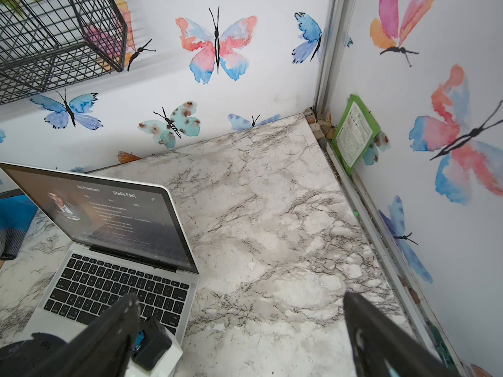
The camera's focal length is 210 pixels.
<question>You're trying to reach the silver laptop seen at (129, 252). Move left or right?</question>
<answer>left</answer>
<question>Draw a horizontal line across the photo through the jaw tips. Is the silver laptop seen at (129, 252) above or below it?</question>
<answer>above</answer>
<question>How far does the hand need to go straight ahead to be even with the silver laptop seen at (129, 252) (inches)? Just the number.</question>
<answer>9.8</answer>
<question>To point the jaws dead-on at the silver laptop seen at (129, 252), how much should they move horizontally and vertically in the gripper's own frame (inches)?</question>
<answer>left: 8.3, down: 7.9</answer>
